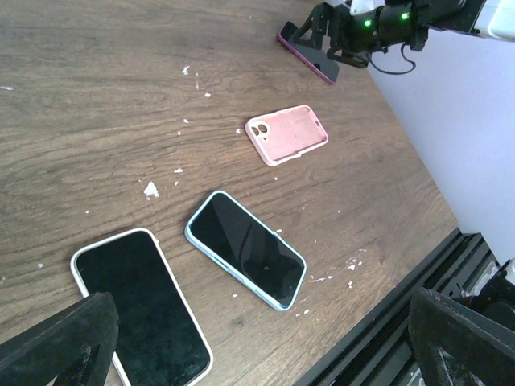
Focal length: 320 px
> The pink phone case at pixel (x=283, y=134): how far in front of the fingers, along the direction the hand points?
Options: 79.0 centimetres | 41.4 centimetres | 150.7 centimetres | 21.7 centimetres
41.4 centimetres
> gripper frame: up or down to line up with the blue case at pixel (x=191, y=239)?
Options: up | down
down
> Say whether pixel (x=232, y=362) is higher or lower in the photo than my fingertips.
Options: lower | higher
lower
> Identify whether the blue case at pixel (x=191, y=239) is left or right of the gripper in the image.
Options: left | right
left
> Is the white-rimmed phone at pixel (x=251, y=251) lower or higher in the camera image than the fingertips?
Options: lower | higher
higher
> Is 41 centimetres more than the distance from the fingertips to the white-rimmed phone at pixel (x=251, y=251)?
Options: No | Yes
Yes
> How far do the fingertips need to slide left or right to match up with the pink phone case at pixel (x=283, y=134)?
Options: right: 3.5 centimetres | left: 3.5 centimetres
right: 3.5 centimetres
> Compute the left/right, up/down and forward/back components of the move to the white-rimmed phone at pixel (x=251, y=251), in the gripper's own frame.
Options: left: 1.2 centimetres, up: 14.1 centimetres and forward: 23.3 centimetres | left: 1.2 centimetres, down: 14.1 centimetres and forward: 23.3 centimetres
left: 1.2 centimetres, down: 14.1 centimetres and forward: 23.3 centimetres
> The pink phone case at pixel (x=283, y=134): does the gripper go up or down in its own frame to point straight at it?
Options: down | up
down
